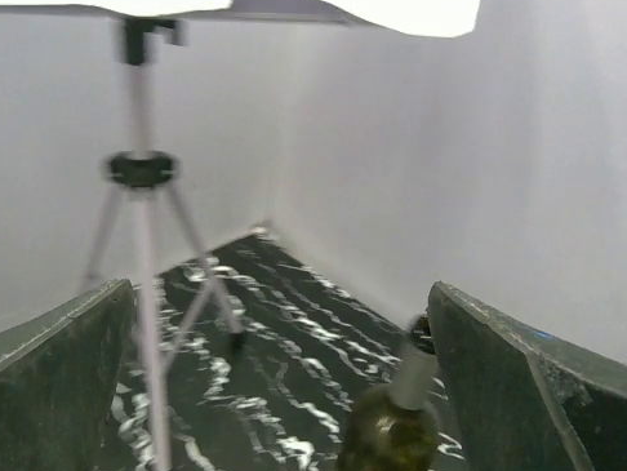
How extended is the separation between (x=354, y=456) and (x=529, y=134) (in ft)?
1.273

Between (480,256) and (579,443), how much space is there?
1.978 feet

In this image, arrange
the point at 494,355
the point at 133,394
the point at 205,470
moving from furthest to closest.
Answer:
1. the point at 133,394
2. the point at 205,470
3. the point at 494,355

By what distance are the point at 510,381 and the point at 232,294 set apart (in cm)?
69.1

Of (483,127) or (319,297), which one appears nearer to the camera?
(483,127)

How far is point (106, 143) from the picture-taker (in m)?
0.622

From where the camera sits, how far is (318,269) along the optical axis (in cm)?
85.4

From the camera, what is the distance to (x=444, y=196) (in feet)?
2.168

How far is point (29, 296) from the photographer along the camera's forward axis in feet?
2.075

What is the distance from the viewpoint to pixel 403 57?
63.7cm

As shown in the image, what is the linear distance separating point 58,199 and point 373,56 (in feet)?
1.450

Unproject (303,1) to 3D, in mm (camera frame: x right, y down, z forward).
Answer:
(-6, -144, 309)

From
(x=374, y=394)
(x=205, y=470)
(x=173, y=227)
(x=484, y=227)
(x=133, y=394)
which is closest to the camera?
(x=374, y=394)

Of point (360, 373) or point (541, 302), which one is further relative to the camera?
point (360, 373)

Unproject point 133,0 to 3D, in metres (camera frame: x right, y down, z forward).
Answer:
(-0.102, -0.133, 0.280)

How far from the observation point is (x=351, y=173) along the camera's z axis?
76.1cm

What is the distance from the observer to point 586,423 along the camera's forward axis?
7.5cm

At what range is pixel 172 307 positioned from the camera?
0.725 meters

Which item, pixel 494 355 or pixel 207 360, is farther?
pixel 207 360

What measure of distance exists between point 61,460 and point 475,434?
0.296ft

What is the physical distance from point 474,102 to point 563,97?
0.321 ft

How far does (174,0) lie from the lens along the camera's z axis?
28.4 cm

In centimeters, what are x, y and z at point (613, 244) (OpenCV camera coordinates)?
(31.3, 0.9, 53.9)
